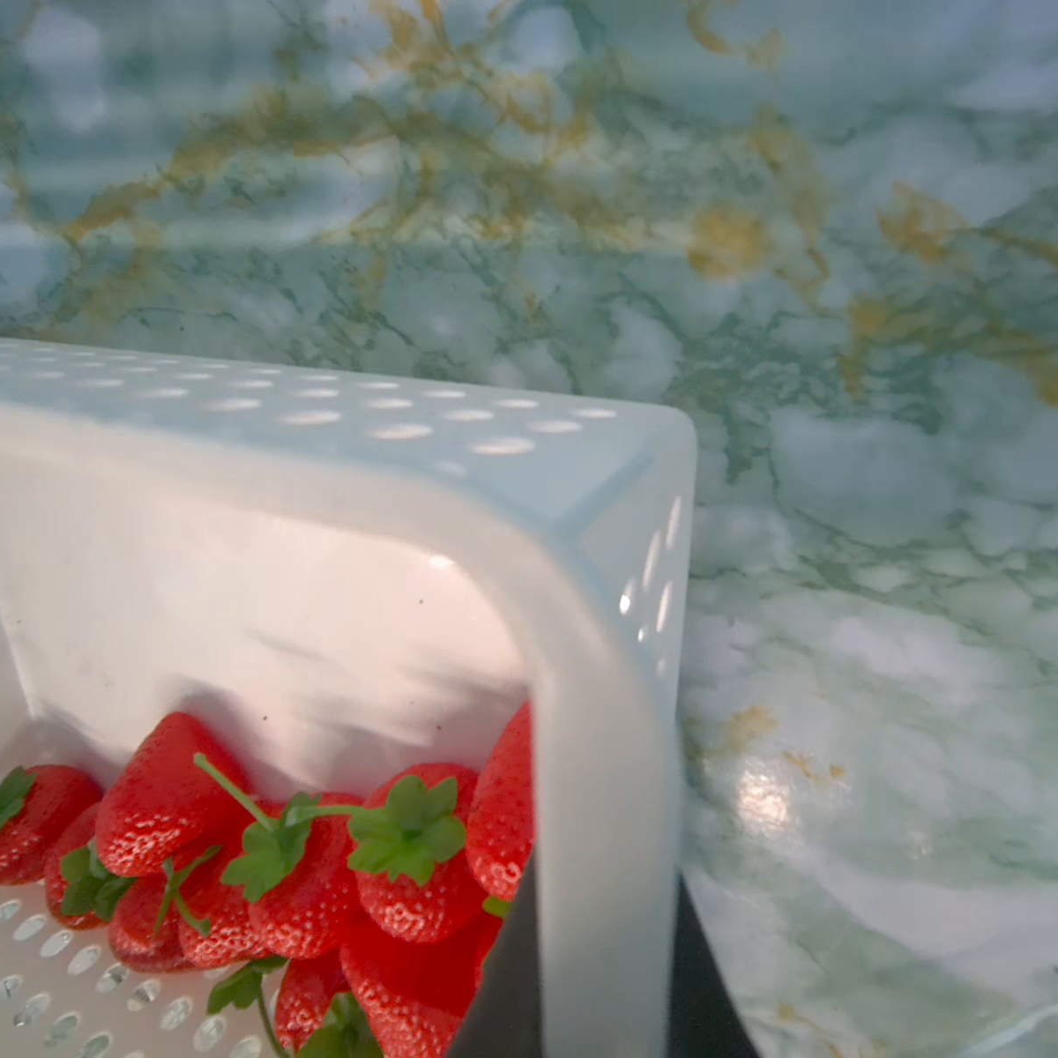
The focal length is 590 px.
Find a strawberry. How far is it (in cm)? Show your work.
Pixel: (162, 802)
Edges: (124, 770), (204, 835)
Size in pixels = √((204 - 124)² + (835 - 770)²) = 103 px
Real size ≈ 3.3 cm
Depth = focal length × real size / size in pixels = 590 × 3.3 / 103 = 18.9 cm
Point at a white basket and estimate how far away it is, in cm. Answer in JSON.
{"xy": [145, 519], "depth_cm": 18.0}
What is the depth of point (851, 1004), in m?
0.15
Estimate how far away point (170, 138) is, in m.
0.15
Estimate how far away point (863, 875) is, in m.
0.14
